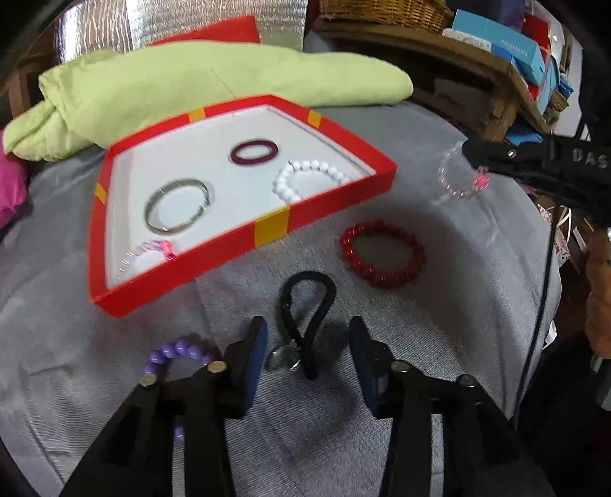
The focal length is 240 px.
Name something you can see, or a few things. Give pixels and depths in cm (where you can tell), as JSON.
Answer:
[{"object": "purple bead bracelet", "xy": [179, 353]}, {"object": "silver bangle", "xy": [177, 205]}, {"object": "wooden shelf", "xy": [477, 64]}, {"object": "metal charm", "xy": [284, 358], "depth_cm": 12.1}, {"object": "red box", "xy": [214, 256], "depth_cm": 14.4}, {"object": "folded green cloth", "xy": [214, 80], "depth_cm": 26.2}]

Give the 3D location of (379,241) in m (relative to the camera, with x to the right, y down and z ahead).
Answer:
(0.057, -0.016, 0.174)

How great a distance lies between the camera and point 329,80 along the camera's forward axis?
12.91 inches

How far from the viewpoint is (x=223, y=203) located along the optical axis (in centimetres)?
18.4

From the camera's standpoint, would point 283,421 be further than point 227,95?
No

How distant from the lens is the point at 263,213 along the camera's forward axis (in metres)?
0.18

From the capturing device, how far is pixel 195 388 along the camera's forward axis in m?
0.06

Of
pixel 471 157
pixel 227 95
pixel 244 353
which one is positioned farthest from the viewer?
pixel 227 95

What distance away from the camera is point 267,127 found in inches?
10.76

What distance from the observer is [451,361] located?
0.403 ft

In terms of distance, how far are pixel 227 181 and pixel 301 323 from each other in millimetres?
147

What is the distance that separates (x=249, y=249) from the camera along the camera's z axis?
0.16 meters

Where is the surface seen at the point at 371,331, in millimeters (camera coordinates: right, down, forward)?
(40, 42, 133)

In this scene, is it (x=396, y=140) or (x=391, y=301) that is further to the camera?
(x=396, y=140)

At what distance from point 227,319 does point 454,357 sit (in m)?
0.15

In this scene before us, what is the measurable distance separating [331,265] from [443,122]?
54.8cm

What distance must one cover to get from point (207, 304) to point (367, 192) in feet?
0.51

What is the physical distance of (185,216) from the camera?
0.17 meters
